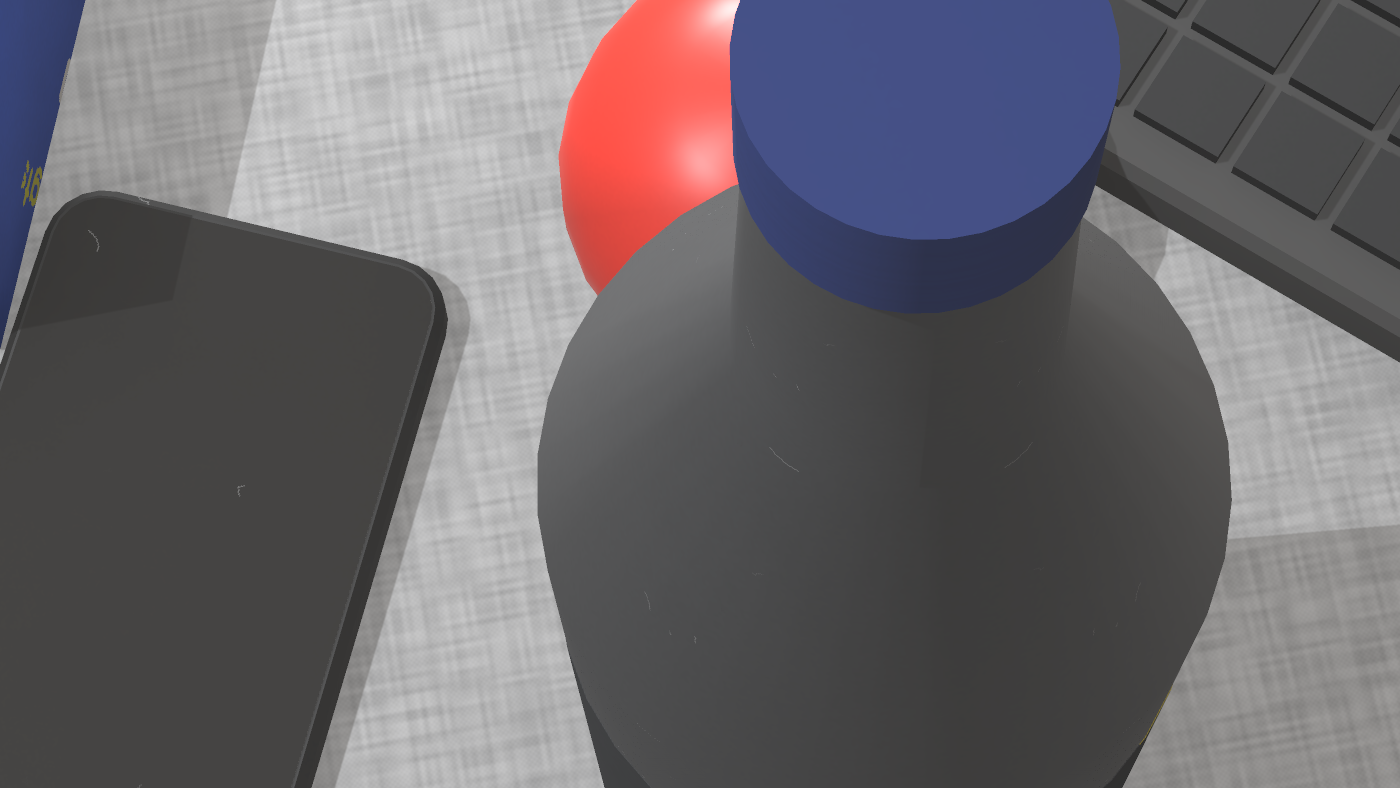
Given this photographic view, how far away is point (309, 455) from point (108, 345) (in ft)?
0.13

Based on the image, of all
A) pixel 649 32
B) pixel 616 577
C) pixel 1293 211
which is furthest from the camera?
pixel 1293 211

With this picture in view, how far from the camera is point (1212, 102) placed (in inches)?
22.10

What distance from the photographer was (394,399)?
0.56 m

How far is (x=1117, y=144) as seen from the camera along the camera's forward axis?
22.15 inches

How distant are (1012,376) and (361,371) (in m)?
0.28

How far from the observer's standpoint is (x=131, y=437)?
55.7 centimetres

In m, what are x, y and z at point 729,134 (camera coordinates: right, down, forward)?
(0.004, -0.039, 0.510)

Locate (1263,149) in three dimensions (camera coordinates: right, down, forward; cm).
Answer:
(9.4, -4.1, 55.9)

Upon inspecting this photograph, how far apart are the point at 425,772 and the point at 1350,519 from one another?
0.519 ft

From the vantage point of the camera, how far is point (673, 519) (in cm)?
33.6

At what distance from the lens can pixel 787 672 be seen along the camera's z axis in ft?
1.11

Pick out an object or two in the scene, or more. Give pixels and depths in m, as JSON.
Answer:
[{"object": "bottle", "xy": [887, 429], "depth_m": 0.298}]

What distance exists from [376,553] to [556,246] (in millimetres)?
63

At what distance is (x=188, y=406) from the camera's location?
0.56m

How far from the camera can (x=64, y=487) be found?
0.56 metres

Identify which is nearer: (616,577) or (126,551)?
(616,577)

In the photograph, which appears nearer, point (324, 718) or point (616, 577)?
point (616, 577)
